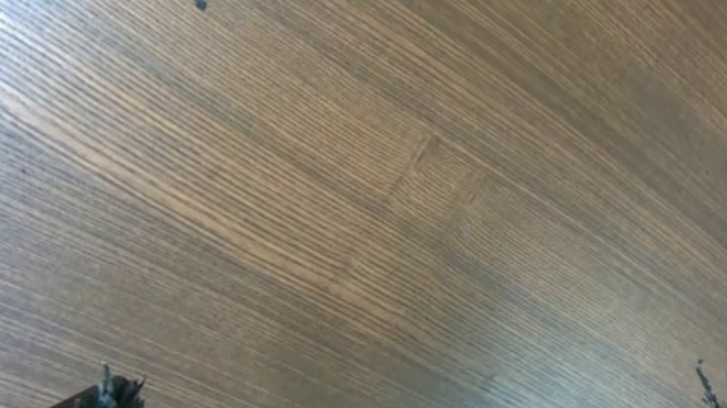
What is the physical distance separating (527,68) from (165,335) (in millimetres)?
220

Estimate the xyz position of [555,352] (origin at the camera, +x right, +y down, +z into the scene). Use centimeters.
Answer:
(10.9, 8.5, 33.5)

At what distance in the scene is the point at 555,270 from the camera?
330mm

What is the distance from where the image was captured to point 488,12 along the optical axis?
30.6cm

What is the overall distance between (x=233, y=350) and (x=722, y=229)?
0.295m

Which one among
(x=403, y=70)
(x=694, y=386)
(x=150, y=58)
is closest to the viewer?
(x=150, y=58)

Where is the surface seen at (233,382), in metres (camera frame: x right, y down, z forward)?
(-0.060, 0.084, 0.295)

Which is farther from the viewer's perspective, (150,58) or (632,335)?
(632,335)

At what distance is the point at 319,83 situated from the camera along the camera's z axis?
0.951 ft

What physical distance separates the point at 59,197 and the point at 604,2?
0.933ft

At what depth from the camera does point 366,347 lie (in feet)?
1.011

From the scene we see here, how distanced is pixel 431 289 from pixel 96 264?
0.509ft

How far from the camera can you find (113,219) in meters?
0.275

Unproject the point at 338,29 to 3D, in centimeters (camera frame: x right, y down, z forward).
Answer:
(-1.1, -8.2, 28.9)

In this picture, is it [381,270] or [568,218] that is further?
[568,218]

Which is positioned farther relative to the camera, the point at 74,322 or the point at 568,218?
the point at 568,218

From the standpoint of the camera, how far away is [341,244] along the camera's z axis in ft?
0.983

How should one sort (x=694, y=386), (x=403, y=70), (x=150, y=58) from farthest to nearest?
(x=694, y=386) → (x=403, y=70) → (x=150, y=58)

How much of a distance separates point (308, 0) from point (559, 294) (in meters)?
0.203

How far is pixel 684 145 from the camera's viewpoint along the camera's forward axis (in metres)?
0.342

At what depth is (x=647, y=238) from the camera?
34.2 centimetres

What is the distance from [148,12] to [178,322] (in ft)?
0.448

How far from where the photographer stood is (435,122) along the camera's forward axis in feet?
0.999
